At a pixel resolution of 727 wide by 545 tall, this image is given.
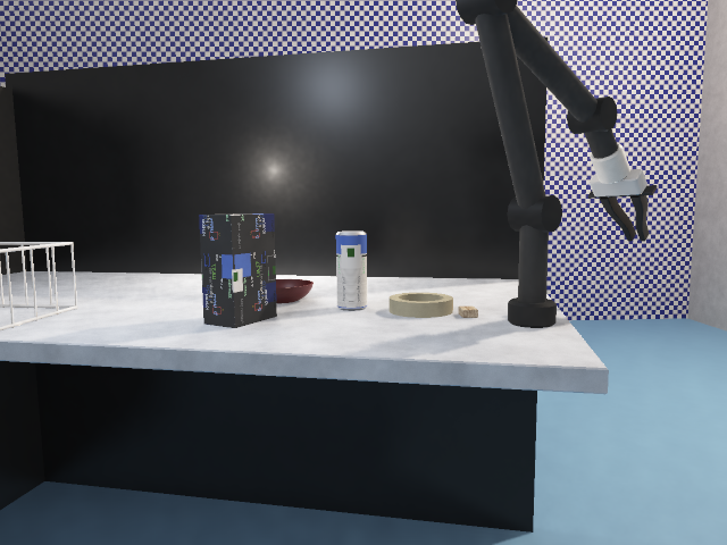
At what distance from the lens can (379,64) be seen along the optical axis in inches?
52.17

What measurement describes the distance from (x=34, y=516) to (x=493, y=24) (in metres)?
1.608

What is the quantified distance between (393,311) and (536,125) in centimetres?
63.5

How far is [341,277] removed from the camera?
3.115ft

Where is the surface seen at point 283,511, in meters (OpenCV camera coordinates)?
(-0.214, 0.639, 1.491)

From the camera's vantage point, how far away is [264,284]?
0.878 m

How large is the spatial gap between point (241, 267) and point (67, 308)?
0.367 m

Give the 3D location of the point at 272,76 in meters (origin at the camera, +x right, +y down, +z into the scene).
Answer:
(-0.226, -0.484, 1.378)

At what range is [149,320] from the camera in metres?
0.886

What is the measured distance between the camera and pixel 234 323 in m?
0.825

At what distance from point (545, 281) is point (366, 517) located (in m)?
0.934

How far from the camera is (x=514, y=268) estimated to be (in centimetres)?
132.4

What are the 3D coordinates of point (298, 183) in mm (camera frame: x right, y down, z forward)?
(-164, -224, 1399)

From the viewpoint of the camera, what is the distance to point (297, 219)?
1411mm

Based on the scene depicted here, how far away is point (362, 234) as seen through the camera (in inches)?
37.13

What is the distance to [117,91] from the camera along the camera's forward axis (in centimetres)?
146.1

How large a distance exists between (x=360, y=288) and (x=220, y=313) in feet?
0.789
